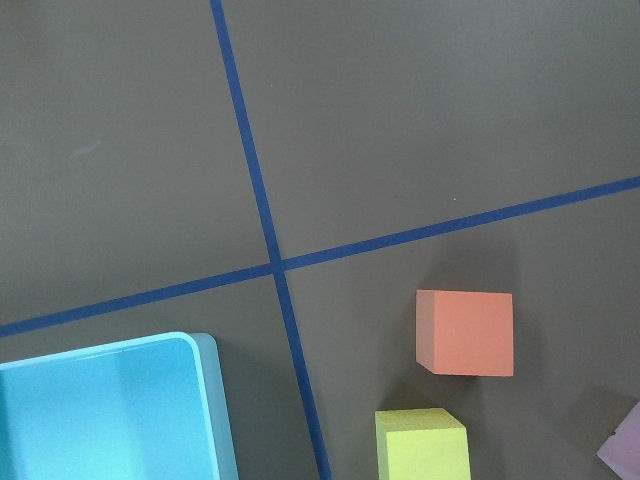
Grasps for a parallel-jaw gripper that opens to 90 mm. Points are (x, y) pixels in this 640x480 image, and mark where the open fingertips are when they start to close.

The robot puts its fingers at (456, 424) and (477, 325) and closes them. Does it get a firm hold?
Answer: No

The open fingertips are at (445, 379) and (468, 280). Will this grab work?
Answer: Yes

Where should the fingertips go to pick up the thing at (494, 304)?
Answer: [[450, 383], [470, 276]]

